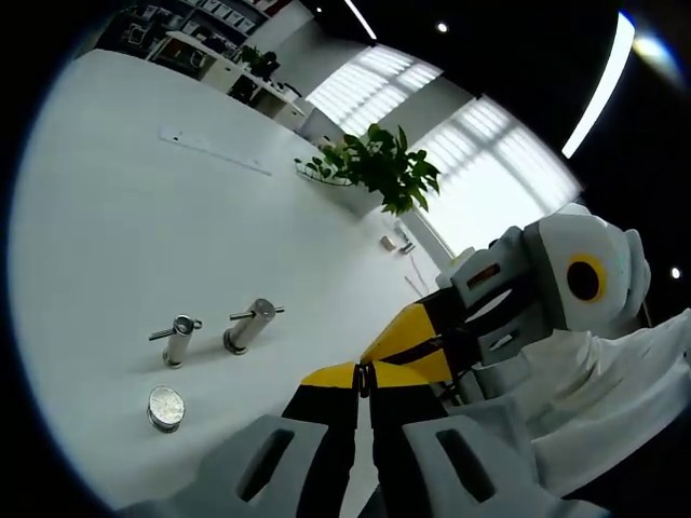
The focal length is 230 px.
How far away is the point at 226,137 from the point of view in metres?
0.419

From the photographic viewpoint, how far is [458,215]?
7.319 feet

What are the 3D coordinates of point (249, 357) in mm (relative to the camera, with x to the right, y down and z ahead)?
(-104, 89, 184)

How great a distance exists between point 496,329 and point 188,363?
0.735 feet

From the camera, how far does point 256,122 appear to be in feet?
2.234

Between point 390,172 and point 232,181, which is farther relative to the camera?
point 390,172

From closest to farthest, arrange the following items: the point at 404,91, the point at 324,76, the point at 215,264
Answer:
the point at 215,264
the point at 404,91
the point at 324,76

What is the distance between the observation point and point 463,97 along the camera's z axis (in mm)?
2099

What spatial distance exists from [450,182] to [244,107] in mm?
2150

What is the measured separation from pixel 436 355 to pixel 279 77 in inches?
221.30

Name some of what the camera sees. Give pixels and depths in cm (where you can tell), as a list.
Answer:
- cotter pin [276,310]
- leafy plant [378,166]: 75.3 cm

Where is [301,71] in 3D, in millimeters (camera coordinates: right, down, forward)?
(-1187, -3861, 3273)

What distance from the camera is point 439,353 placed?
0.382ft

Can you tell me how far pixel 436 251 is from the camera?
2.270 m

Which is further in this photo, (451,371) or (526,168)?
(526,168)

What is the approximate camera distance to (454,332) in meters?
0.124

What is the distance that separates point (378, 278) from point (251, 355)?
0.433 metres

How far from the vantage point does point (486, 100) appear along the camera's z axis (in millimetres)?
2012
